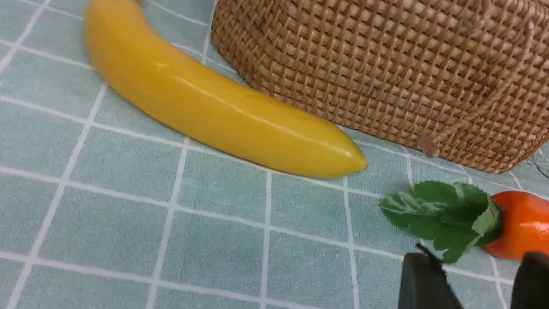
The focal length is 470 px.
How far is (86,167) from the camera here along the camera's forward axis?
238mm

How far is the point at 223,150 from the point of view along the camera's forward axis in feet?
0.90

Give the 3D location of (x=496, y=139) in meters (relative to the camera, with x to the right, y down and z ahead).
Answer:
(0.145, -0.010, 0.302)

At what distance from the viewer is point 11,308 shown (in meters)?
0.18

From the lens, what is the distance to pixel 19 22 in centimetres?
29.2

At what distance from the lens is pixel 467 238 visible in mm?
266

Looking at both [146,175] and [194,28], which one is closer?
[146,175]

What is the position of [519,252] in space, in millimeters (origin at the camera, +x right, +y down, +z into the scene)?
(146, 58, 273)

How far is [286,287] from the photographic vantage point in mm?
233

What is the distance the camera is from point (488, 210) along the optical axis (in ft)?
0.88

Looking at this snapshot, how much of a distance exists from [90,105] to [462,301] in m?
0.24

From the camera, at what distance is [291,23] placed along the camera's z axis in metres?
0.26

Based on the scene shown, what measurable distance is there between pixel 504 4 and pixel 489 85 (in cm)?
5.1

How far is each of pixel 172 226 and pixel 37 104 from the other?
98mm

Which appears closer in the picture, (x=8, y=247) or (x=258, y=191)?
(x=8, y=247)

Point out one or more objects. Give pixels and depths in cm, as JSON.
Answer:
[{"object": "banana", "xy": [208, 94], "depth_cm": 25.2}]

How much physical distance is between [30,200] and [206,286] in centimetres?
8.8
